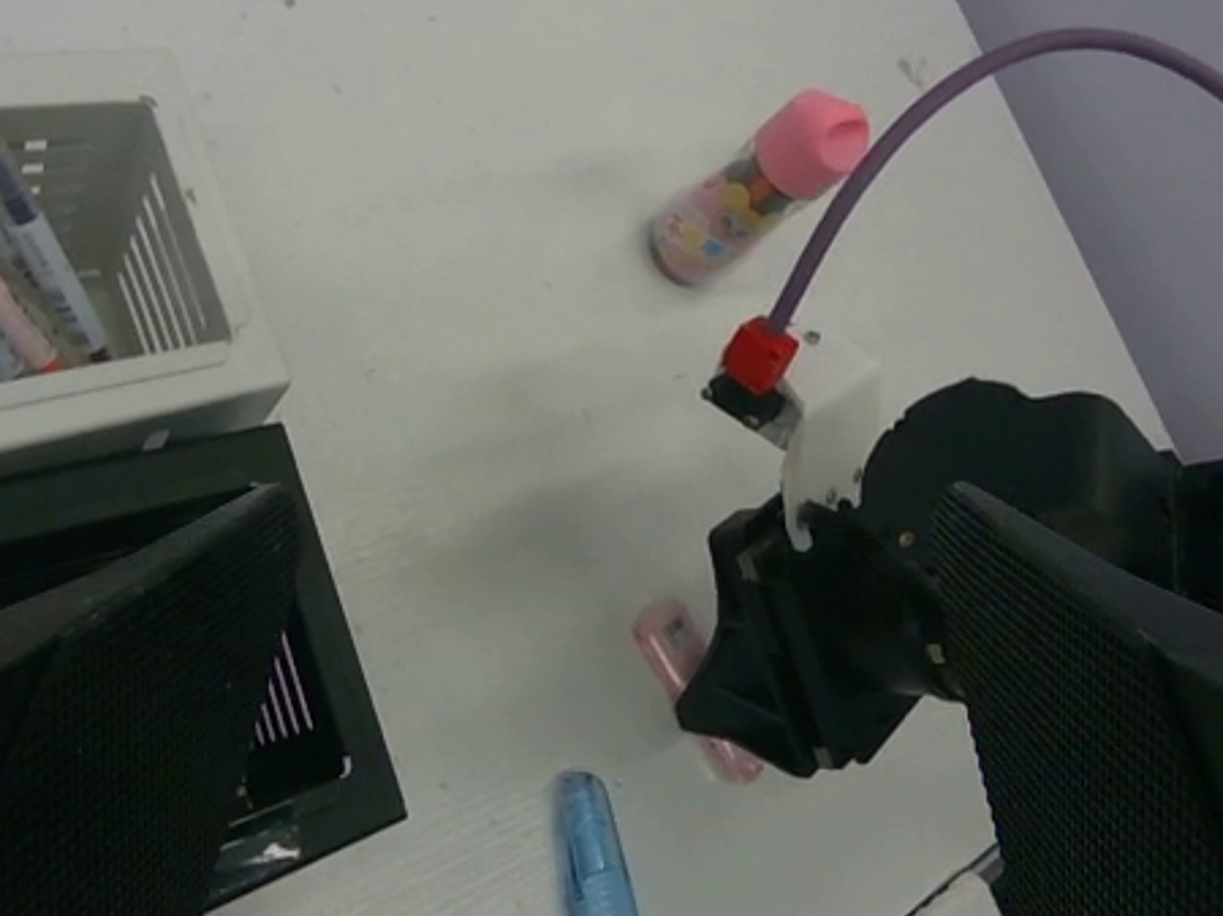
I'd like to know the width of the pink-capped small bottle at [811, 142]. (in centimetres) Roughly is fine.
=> 4 cm.
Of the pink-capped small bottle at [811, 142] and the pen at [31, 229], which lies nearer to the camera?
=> The pen.
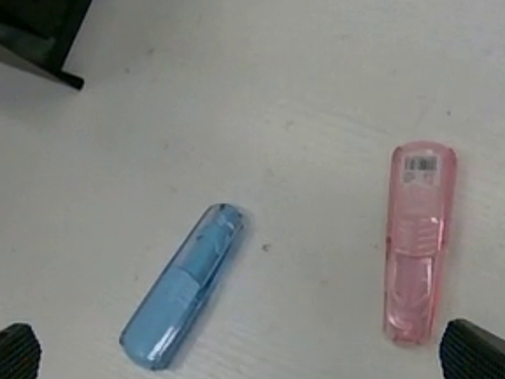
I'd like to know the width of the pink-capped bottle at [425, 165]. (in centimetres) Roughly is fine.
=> 2 cm.
